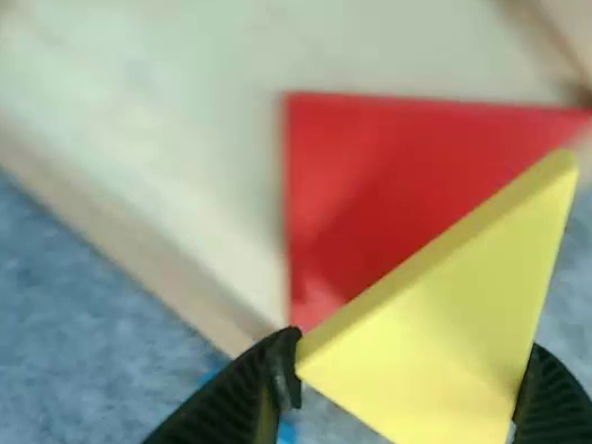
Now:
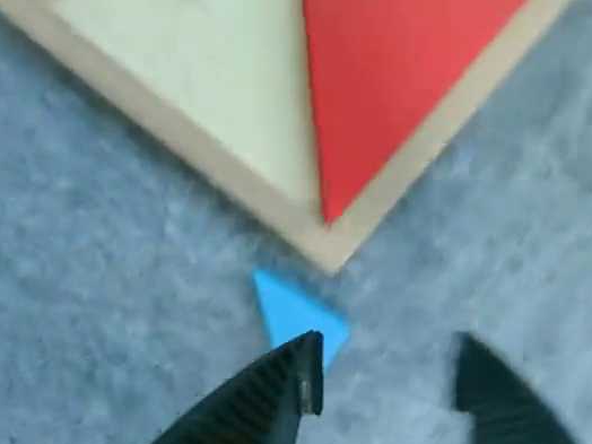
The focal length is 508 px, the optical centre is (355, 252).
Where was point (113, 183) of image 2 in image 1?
[65, 273]
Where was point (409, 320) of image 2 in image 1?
[364, 432]
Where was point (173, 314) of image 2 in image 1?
[127, 395]
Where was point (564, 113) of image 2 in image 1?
[572, 270]
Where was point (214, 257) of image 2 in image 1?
[169, 352]
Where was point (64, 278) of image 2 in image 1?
[19, 350]
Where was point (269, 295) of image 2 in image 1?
hidden
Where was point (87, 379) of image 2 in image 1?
[46, 433]
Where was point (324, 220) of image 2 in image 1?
hidden
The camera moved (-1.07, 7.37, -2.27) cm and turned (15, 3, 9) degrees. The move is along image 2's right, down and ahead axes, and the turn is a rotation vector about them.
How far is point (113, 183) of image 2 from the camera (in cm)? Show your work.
Same point in image 1: (65, 273)
Lens distortion: small
Without the rotation = (65, 273) rotated by (-15, -3, -9) degrees = (28, 466)
Parallax in y = 466 - 183 = 283 px
Pixels from centre = 466 - 252 = 214 px
Depth = (focal length · move down - pixels from centre · move ahead) / parallax = (508 · 7.37 - 214 · (-2.27)) / 283 = (3743.96 - (-485.78)) / 283 = 4229.74 / 283 = 14.9 cm
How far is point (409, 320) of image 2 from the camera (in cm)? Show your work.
Same point in image 1: (364, 432)
Lens distortion: small
Without the rotation = (364, 432) rotated by (-15, -3, -9) degrees = (380, 598)
Parallax in y = 598 - 320 = 278 px
Pixels from centre = 598 - 252 = 346 px
Depth = (focal length · move down - pixels from centre · move ahead) / parallax = (508 · 7.37 - 346 · (-2.27)) / 278 = (3743.96 - (-785.42)) / 278 = 4529.38 / 278 = 16.3 cm
